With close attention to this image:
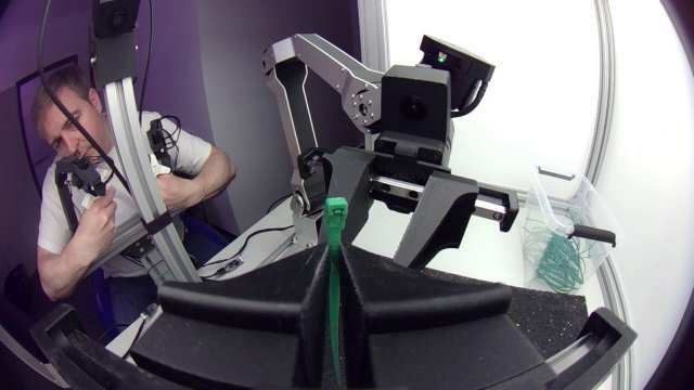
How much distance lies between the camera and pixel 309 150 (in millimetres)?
198

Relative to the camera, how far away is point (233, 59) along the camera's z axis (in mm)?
1265

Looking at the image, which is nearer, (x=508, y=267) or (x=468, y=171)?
(x=508, y=267)

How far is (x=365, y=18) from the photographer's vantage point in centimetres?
61.2

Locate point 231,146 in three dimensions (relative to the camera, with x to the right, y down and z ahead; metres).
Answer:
(-0.660, -0.226, 1.441)

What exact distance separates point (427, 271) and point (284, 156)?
62.54 inches

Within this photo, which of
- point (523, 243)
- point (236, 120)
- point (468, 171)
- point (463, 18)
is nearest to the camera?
point (523, 243)

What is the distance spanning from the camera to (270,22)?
1.377 m

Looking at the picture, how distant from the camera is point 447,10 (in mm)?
511

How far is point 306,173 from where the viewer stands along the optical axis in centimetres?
19.5

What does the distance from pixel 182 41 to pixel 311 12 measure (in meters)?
1.058

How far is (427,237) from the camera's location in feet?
0.388

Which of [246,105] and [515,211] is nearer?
[515,211]

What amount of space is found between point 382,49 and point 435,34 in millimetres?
165

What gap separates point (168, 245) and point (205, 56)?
4.267ft

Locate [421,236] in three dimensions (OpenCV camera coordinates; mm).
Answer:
(44, 28, 120)

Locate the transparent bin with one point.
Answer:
(569, 217)

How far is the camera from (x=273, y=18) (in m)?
1.384
